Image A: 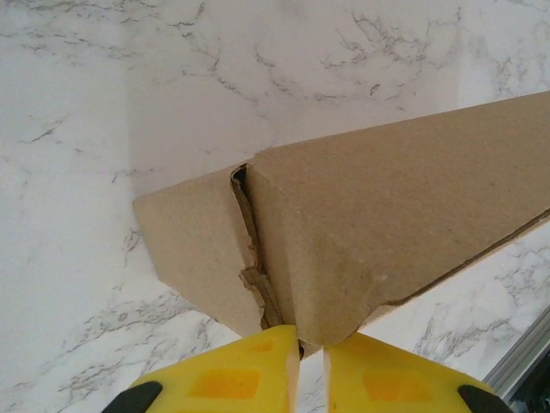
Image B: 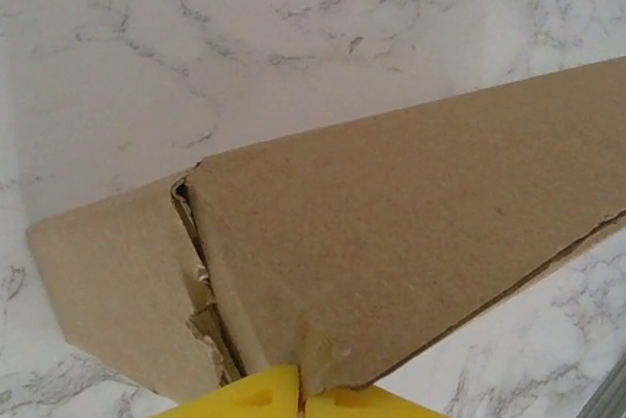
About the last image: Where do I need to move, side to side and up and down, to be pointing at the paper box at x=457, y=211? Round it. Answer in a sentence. Slide 3 cm to the right and 2 cm up.
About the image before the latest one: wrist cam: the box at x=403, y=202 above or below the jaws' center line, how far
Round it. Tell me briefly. About 4 cm up.
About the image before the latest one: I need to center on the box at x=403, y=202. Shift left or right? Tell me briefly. Hmm, right.
